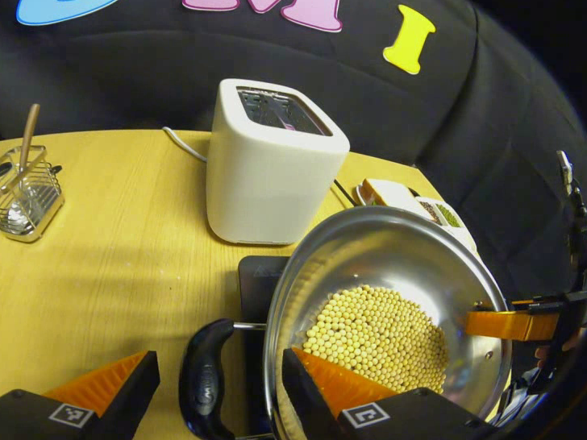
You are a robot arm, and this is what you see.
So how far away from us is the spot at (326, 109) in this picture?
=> 615mm
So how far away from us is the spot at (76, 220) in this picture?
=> 246mm
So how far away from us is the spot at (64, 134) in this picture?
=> 373mm
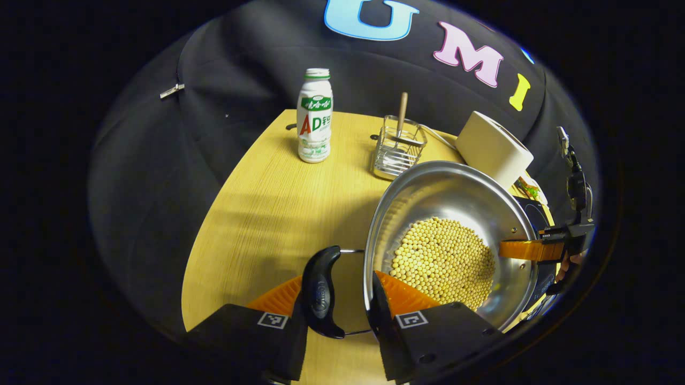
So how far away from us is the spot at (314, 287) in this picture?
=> 96mm
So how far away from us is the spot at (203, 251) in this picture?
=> 172mm
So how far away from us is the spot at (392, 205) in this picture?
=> 164mm
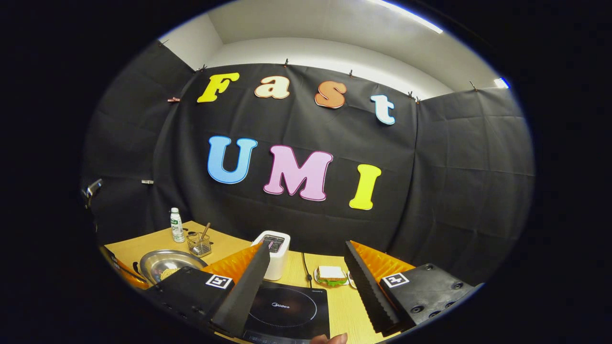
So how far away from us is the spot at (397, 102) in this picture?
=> 1050mm
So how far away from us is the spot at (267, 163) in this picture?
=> 929mm
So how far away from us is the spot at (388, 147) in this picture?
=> 1004mm
